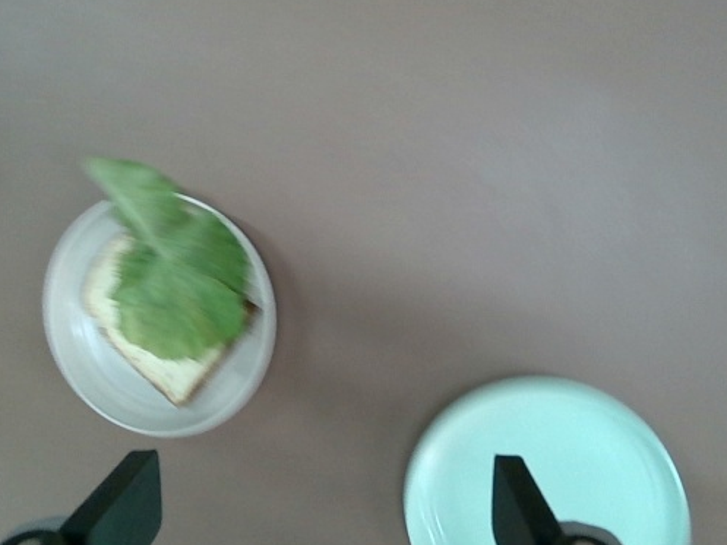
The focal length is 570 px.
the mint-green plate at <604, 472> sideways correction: Right by 18.7 centimetres.
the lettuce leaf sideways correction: Left by 13.5 centimetres.
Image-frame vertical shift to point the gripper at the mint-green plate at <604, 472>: Down.
